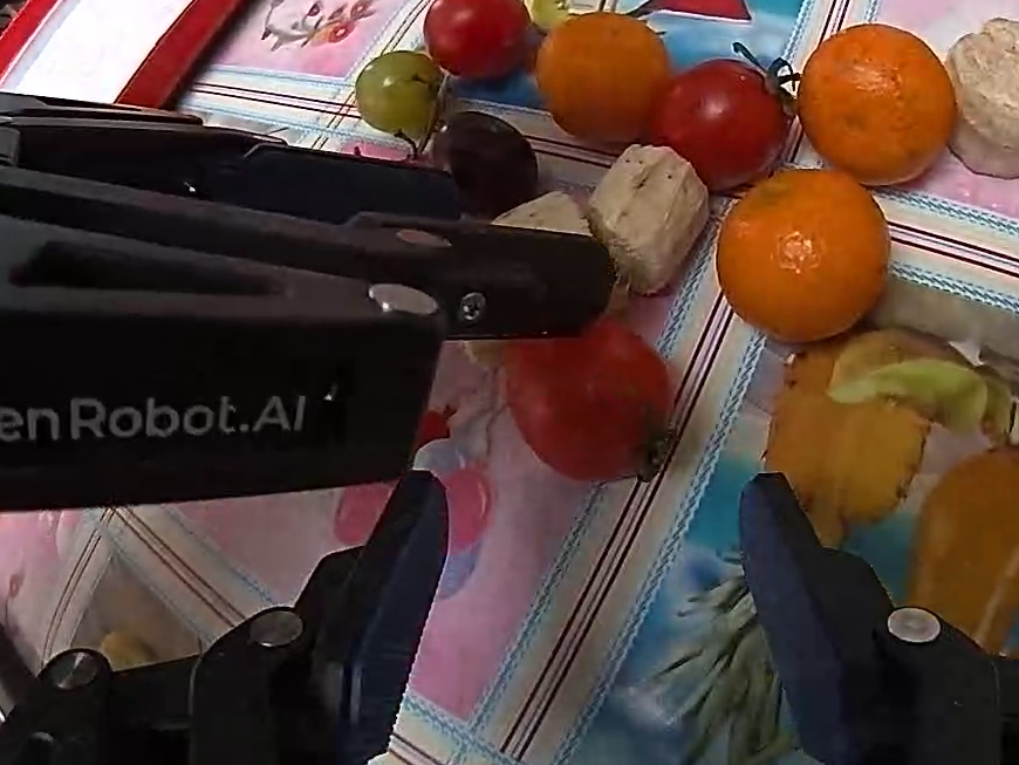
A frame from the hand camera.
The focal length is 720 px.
Question: Tapping the orange located at (801, 260) on its left side as the camera sees it: will that move the orange located at (801, 260) away from the green fruit located at (397, 90)?
1) yes
2) no
Answer: 1) yes

Question: After a 90-degree counterclockwise rotation of the image, is the orange located at (801, 260) positioned below or above the mandarin located at (606, 69)?
1) above
2) below
Answer: 1) above

Question: If the mandarin located at (606, 69) is pushed straight away from the green fruit located at (397, 90), which way does the mandarin located at (606, 69) slide in the image, left or right?
1) right
2) left
Answer: 1) right

Question: Calling sorted(objects, key=lambda o: o.y) on pixel coordinates with y pointing down, which is first, the green fruit located at (397, 90) or the orange located at (801, 260)?
1) the green fruit
2) the orange
Answer: 1) the green fruit

